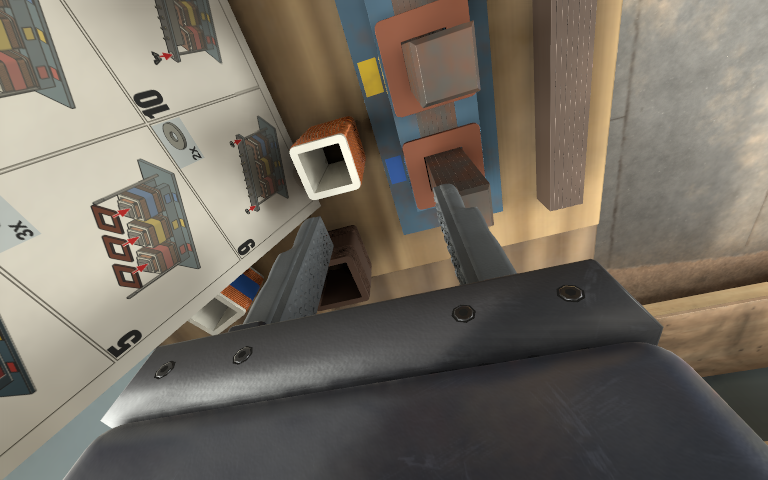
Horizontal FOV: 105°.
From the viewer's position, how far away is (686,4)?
2.843 feet

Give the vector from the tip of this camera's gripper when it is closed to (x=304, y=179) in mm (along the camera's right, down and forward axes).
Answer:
(-55, -32, 55)

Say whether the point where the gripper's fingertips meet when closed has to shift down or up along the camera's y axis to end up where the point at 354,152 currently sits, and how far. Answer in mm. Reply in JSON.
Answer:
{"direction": "up", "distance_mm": 51}

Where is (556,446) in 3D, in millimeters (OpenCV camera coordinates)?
(22, 27, 38)

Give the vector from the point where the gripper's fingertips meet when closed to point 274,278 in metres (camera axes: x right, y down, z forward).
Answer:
(-0.041, 0.027, -0.040)

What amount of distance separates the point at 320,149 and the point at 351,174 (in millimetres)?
67

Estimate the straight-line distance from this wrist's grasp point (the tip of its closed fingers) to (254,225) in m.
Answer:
0.122

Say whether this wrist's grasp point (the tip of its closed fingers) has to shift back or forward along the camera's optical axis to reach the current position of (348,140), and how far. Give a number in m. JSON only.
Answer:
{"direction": "forward", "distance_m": 0.044}

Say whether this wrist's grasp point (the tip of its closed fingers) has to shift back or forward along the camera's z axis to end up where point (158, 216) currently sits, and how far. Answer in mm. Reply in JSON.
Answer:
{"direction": "forward", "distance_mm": 19}

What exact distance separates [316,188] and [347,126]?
5.1 cm

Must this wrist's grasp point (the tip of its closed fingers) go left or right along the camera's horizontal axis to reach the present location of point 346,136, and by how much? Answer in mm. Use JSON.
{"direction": "left", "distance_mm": 23}

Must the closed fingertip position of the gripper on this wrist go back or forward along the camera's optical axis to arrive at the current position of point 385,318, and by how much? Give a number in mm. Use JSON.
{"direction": "back", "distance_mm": 91}

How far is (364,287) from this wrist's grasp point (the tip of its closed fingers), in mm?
136

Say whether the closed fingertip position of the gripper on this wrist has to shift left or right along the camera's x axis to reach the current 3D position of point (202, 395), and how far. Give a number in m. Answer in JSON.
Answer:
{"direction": "left", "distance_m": 0.036}

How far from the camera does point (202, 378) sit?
0.065 metres

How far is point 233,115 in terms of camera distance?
21.1 centimetres

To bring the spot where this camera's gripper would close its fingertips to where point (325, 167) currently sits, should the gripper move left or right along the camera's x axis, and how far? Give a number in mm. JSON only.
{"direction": "left", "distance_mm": 50}

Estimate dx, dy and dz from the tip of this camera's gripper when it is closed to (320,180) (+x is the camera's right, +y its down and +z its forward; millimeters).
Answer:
(-49, -36, 82)

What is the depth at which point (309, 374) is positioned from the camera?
0.058m

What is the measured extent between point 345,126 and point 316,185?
0.158ft
